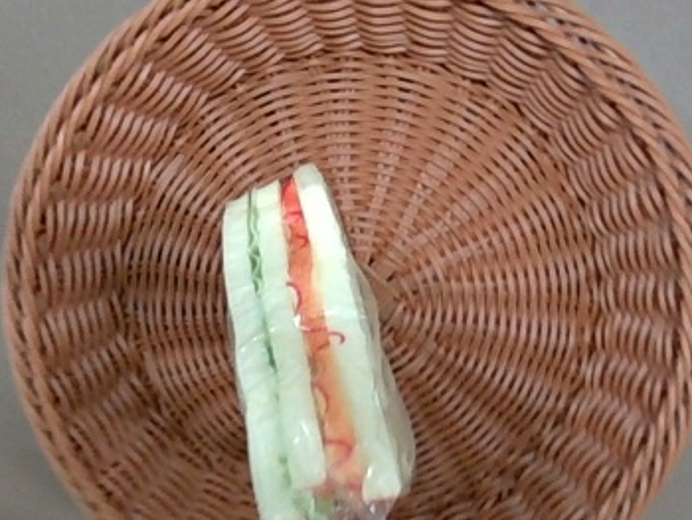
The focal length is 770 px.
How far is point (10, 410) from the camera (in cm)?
38.5
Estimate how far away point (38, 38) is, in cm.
35.2
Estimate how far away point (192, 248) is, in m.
0.352
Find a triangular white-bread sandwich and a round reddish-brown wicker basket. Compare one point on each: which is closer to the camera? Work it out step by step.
Triangular white-bread sandwich: at (299, 368), depth ≈ 27.0 cm
Round reddish-brown wicker basket: at (544, 236), depth ≈ 34.2 cm
Comparison: 27.0 < 34.2
Closer: triangular white-bread sandwich
